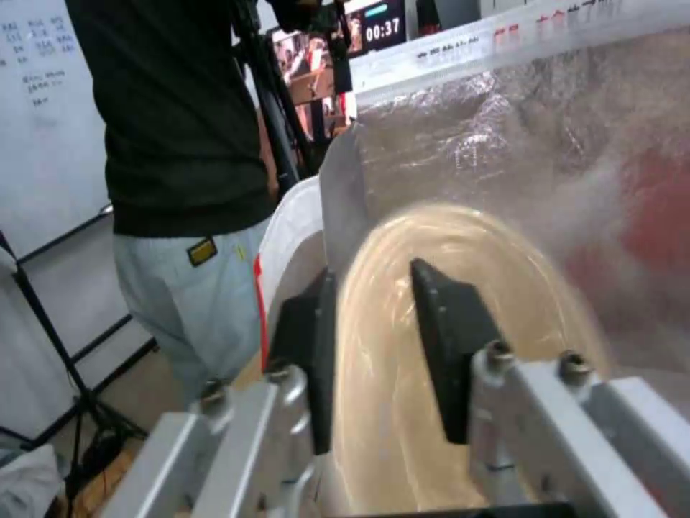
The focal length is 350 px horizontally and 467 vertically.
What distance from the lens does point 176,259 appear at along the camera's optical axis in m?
0.64

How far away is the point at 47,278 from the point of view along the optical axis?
2.05 m

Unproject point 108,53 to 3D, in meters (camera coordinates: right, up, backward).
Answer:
(-0.390, 0.262, -0.575)

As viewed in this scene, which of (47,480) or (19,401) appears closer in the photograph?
(47,480)

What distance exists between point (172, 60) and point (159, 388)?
1987mm

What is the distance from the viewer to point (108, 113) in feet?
1.99

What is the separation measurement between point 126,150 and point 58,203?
70.08 inches

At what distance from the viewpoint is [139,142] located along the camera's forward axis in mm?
591

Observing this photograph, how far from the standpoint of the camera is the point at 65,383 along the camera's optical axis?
220.3 cm

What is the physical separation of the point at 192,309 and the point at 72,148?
6.086 feet

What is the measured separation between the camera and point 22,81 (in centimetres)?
175.3

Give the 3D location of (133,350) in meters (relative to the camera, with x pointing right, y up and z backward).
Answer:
(-1.472, -0.450, -2.443)

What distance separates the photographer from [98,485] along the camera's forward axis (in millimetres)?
1662

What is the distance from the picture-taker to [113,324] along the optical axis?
234.9 centimetres

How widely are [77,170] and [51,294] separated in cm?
58.6

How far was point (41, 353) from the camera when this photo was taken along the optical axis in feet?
6.94

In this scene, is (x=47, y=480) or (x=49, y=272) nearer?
(x=47, y=480)

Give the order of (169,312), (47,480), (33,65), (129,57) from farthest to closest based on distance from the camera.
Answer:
(33,65) > (47,480) > (169,312) > (129,57)

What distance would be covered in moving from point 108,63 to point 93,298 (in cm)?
211.2

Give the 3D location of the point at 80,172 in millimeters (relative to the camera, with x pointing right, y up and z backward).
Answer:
(-1507, 396, -1993)

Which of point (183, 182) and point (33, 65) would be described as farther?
point (33, 65)

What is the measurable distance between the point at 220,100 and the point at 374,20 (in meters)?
0.65

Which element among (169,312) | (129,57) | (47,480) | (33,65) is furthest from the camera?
(33,65)
